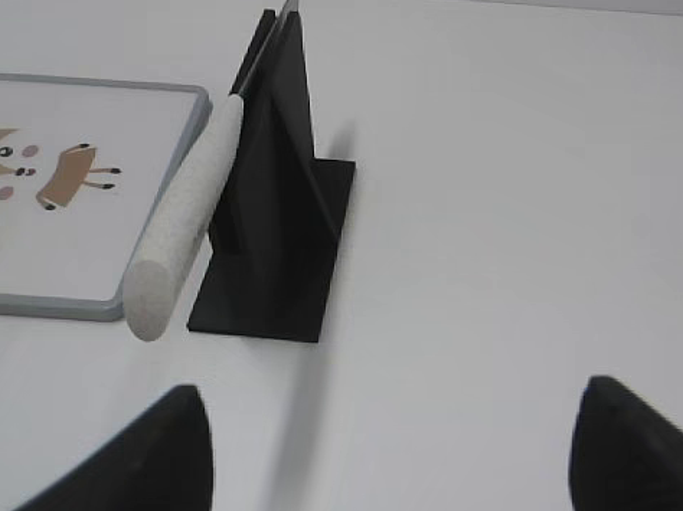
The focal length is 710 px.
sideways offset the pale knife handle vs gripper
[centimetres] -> left 8.2 centimetres
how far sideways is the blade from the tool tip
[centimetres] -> left 5.3 centimetres
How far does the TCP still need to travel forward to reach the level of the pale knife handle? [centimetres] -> about 15.4 centimetres
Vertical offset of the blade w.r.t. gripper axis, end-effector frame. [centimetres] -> up 5.6 centimetres
